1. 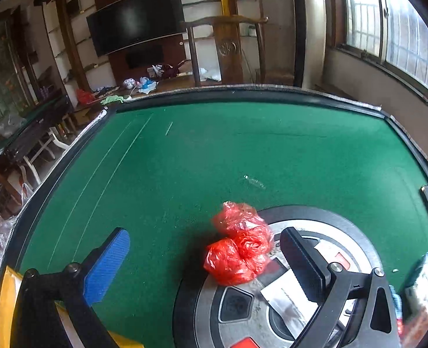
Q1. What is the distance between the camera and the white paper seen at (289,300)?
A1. The white paper seen at (289,300) sits about 11.9 centimetres away.

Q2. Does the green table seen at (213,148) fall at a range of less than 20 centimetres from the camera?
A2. Nope

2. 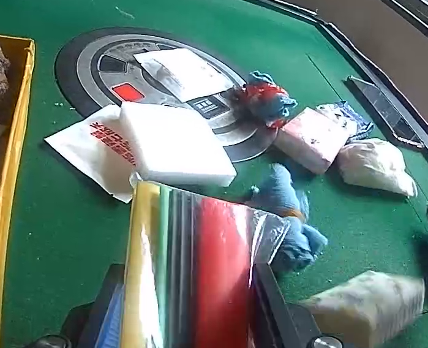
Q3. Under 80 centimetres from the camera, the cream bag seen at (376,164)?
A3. Yep

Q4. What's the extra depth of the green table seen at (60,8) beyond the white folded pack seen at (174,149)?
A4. The green table seen at (60,8) sits 14.9 centimetres further back.

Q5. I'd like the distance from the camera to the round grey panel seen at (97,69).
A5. 33.4 centimetres from the camera.

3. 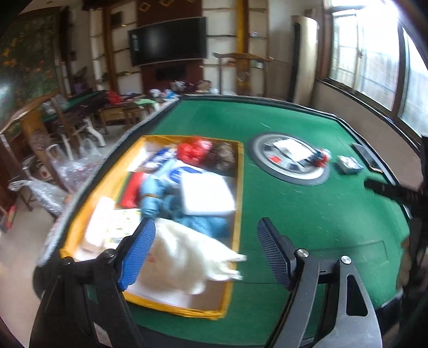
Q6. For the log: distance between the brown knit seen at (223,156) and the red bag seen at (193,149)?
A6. I get 6.4 centimetres.

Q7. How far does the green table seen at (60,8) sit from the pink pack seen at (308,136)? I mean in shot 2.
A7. Roughly 32.8 centimetres in a straight line.

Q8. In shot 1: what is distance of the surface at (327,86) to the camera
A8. Somewhere near 139.7 centimetres.

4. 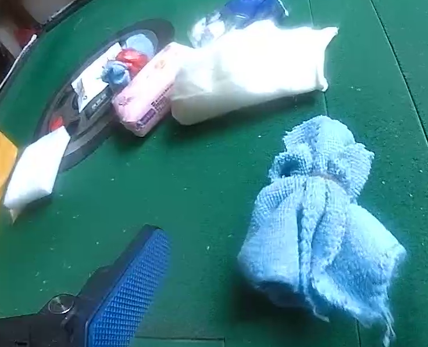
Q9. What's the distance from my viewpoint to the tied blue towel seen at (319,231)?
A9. Estimated at 12.1 centimetres.

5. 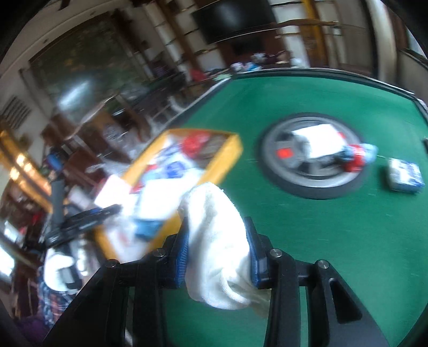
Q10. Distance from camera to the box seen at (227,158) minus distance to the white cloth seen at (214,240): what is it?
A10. It's 21.2 centimetres deeper.

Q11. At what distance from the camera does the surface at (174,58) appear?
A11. It's about 243.2 centimetres away.

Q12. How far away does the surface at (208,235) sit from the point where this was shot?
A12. It's 9.3 centimetres away.

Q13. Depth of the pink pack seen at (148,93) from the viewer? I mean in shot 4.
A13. Depth: 26.7 centimetres.

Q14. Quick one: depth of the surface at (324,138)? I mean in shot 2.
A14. Close to 35.5 centimetres.

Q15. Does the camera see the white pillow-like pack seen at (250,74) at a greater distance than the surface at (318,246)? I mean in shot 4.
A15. Yep

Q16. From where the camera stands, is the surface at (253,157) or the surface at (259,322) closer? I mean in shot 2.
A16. Should be the surface at (259,322).

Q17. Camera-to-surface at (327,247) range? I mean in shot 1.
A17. Close to 14.1 centimetres.

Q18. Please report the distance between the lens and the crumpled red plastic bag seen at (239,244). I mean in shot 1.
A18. Roughly 12.8 centimetres from the viewpoint.

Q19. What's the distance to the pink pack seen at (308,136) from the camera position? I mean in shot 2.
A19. 34.5 centimetres or so.

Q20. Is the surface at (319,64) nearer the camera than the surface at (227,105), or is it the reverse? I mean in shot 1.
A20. It's the surface at (227,105).

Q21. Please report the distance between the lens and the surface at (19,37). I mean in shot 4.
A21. The camera is 270.1 centimetres from the surface at (19,37).

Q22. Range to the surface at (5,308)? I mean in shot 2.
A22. It's about 15.7 centimetres away.

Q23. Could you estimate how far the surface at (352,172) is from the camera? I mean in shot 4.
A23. About 13.1 centimetres from the camera.

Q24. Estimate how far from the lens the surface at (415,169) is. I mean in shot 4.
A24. The camera is 14.9 centimetres from the surface at (415,169).

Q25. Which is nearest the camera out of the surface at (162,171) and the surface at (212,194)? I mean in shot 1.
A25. The surface at (212,194) is closer.

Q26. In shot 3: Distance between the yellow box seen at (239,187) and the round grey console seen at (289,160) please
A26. It's about 19.4 centimetres.

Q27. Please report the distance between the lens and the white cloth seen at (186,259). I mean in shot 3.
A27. Looks like 13.5 centimetres.

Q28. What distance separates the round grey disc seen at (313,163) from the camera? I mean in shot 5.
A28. About 23.9 centimetres.

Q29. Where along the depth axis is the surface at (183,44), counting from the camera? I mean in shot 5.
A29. Depth: 215.6 centimetres.

